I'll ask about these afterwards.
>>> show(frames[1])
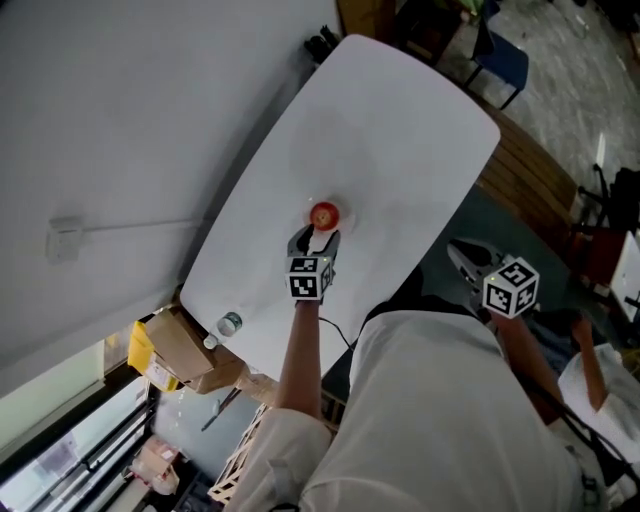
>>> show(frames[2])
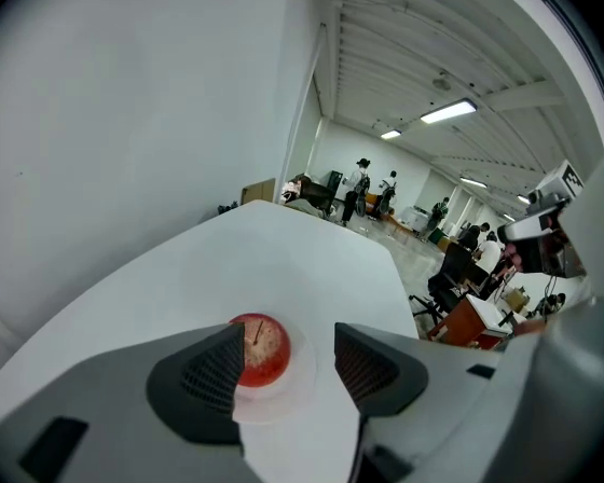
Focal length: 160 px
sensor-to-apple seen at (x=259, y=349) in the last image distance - 13 centimeters
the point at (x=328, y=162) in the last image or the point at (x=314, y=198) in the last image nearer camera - The point at (x=314, y=198) in the last image
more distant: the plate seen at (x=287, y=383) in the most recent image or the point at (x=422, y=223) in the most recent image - The point at (x=422, y=223) in the most recent image
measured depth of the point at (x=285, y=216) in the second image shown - 62 centimeters
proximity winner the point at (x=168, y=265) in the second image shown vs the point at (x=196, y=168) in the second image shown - The point at (x=168, y=265) in the second image shown
